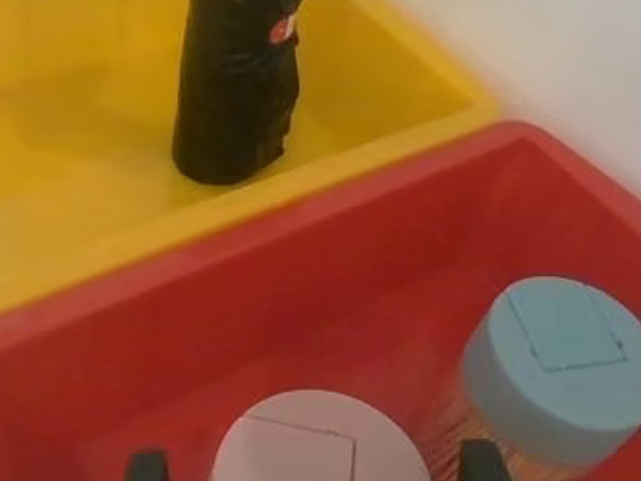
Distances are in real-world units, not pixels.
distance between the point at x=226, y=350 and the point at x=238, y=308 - 0.02m
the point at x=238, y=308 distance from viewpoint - 0.24m
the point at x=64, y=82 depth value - 0.36m
